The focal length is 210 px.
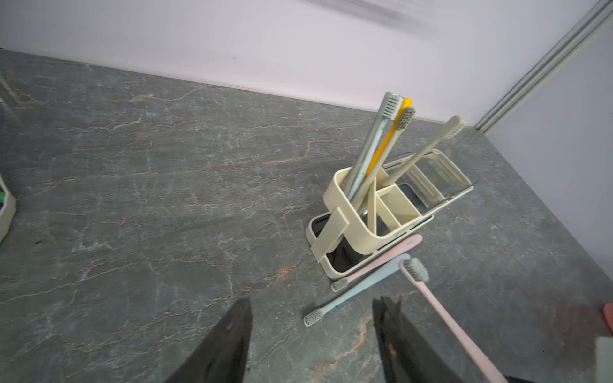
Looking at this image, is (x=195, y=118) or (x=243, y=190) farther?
(x=195, y=118)

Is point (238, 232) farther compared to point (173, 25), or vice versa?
point (173, 25)

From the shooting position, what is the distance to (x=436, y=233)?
14.87 inches

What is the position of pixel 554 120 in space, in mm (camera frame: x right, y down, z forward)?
(651, -171, 569)

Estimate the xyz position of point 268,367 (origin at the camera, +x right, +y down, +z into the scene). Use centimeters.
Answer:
(-3.9, 16.4, 21.1)

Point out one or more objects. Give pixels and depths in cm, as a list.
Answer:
- blue toothbrush (358,288): 27.6 cm

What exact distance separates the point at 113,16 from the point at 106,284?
0.405 metres

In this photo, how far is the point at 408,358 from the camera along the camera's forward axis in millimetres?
69

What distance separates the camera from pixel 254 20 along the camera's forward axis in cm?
40.2

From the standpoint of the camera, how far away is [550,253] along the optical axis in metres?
0.438

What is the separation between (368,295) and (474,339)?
0.156 meters

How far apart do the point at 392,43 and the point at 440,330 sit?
51.7 centimetres

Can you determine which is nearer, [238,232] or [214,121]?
[238,232]

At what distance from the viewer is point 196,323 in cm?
21.3

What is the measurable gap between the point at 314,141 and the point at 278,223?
0.619ft

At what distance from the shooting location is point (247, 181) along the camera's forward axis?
32.6 cm

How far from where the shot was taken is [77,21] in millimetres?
352

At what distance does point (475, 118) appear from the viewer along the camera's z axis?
0.701m
